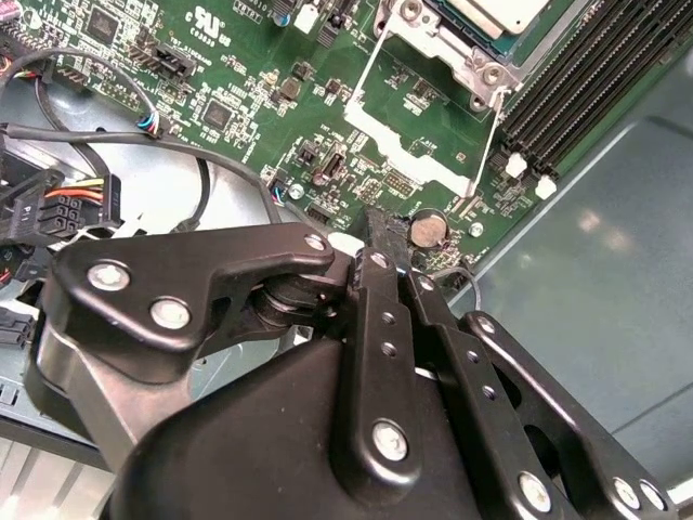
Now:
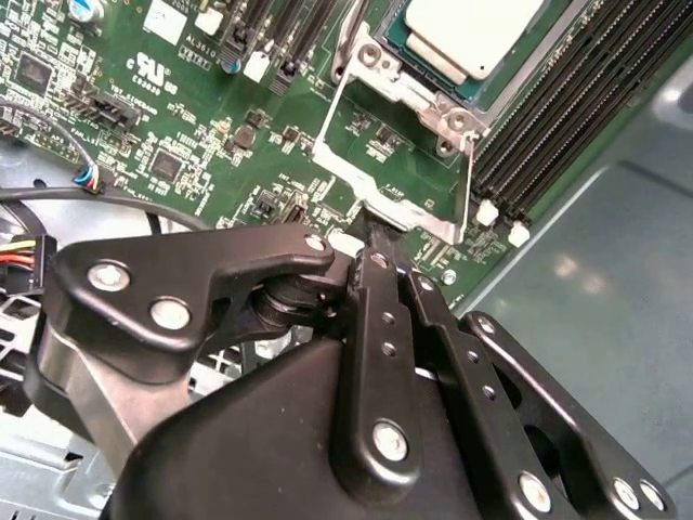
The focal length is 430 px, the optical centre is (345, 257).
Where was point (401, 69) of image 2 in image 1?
[440, 24]
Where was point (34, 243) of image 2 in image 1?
[102, 181]
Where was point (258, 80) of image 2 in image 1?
[307, 32]
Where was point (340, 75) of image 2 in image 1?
[381, 30]
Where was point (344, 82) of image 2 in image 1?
[383, 38]
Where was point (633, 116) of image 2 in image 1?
[666, 73]
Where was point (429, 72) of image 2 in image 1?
[467, 26]
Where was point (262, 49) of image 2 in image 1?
[311, 2]
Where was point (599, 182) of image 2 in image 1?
[627, 138]
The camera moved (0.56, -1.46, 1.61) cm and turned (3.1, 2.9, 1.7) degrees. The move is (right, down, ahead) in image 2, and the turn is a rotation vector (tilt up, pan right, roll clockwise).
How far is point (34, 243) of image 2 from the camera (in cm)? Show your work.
Same point in image 1: (102, 181)
Lens distortion: small
Without the rotation = (102, 181) rotated by (-3.1, -2.9, -1.7) degrees = (73, 211)
Shift in x = 73 - 34 = 39 px
Pixels from centre = 73 - 345 = -272 px
Depth = (focal length * move right - pixels from centre * move ahead) / shift = (430 * 0.56 - (-272) * 1.61) / 39 = (240.8 - (-437.92)) / 39 = 678.72 / 39 = 17.4 cm
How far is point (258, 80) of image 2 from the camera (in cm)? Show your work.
Same point in image 1: (307, 32)
Lens distortion: small
Without the rotation = (307, 32) rotated by (-3.1, -2.9, -1.7) degrees = (280, 61)
Shift in x = 280 - 258 = 22 px
Pixels from centre = 280 - 345 = -65 px
Depth = (focal length * move right - pixels from centre * move ahead) / shift = (430 * 0.56 - (-65) * 1.61) / 22 = (240.8 - (-104.65)) / 22 = 345.45 / 22 = 15.7 cm
